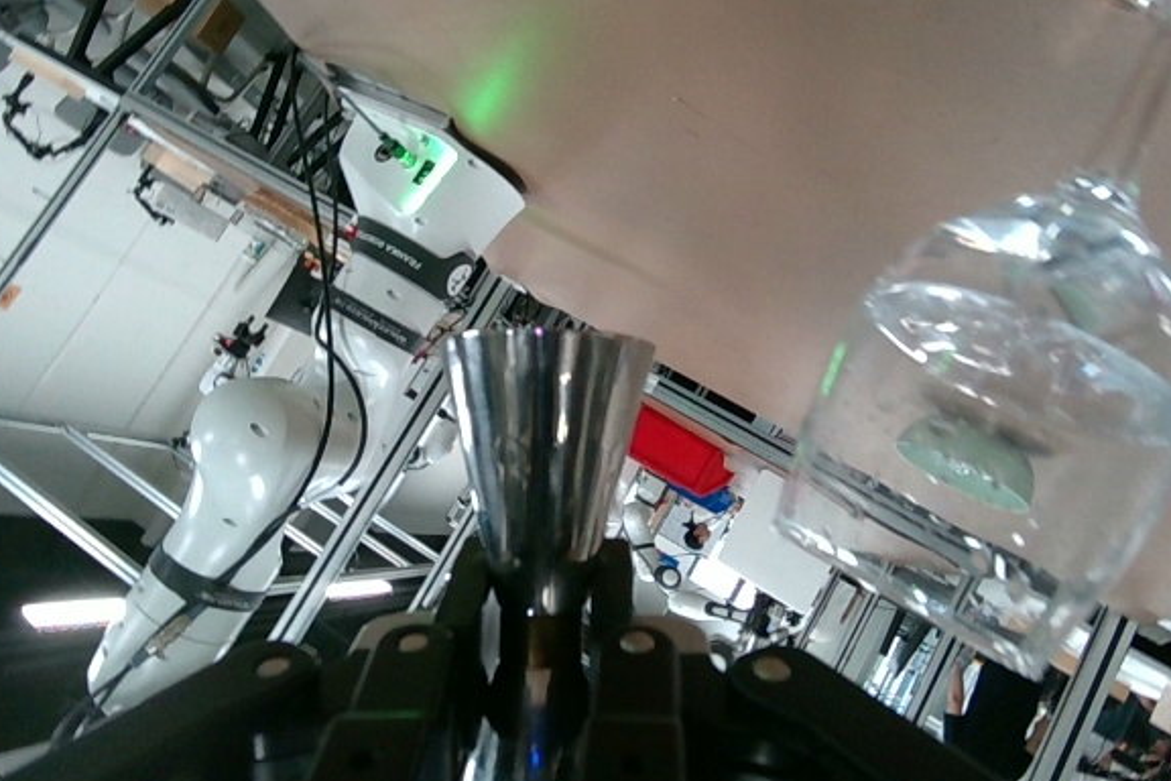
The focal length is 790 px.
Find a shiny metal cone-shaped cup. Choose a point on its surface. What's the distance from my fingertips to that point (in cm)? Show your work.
Where the fingertips would meet: pixel (544, 614), depth ≈ 16.4 cm
Shiny metal cone-shaped cup: pixel (549, 399), depth ≈ 13.8 cm
Forward = object depth - fingertip depth = 13.8 - 16.4 = -2.6 cm
Right of the fingertips ≈ 0.3 cm
Down from the fingertips ≈ -4.8 cm
Straight-line distance = sqrt(forward^2 + right^2 + down^2) = sqrt((-2.6)^2 + 0.3^2 + (-4.8)^2) = 5.5 cm
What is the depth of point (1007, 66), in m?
0.295
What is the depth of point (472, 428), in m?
0.143
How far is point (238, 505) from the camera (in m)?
0.706
